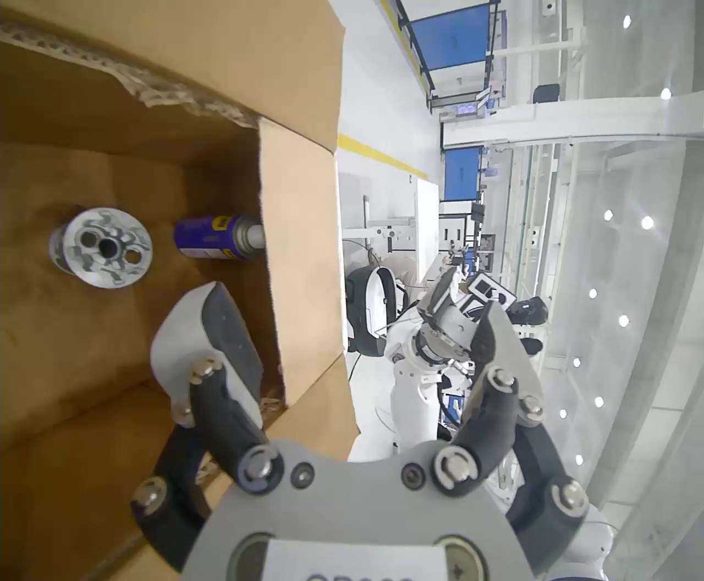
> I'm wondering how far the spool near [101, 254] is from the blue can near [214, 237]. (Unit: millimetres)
A string stretched from the blue can near [214, 237] to the spool near [101, 254] would measure 85 millimetres.
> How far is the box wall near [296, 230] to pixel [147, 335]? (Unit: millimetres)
The real-world distance between the box wall near [296, 230] and pixel [147, 335] is approximately 197 millimetres.
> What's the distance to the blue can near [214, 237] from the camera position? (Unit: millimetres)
The camera is separated from the blue can near [214, 237] by 246 millimetres.
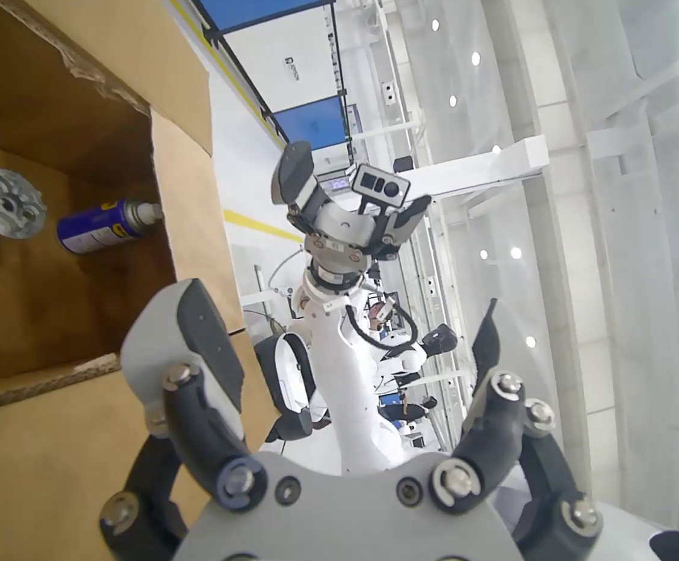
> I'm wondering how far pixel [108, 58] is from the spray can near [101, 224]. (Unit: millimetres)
A string stretched from the spray can near [101, 224] to pixel [108, 58] would measure 155 millimetres.
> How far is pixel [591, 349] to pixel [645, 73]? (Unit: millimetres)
The real-world distance between pixel [591, 349] and pixel [645, 73] is approximately 4943 millimetres.
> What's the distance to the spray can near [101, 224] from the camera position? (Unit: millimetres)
The camera is separated from the spray can near [101, 224] by 298 millimetres.
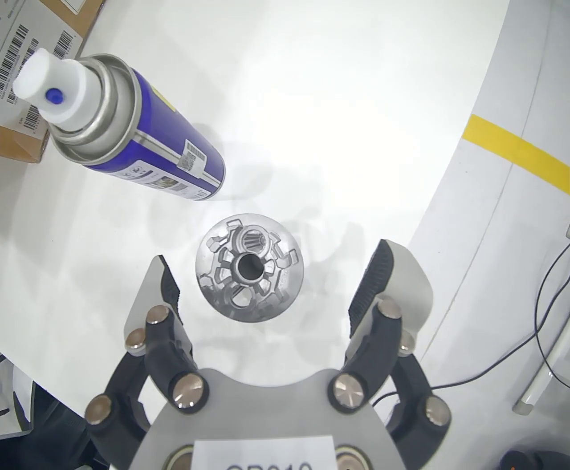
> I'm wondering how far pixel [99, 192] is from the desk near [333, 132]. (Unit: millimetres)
A string stretched from the desk near [333, 132] to pixel [99, 192] would measure 205 millimetres.
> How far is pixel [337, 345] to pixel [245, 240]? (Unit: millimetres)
The real-world distance between pixel [337, 345] and pixel [245, 240] is approximately 116 millimetres.
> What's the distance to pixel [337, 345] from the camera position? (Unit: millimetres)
The camera is separated from pixel [337, 345] by 169 millimetres.
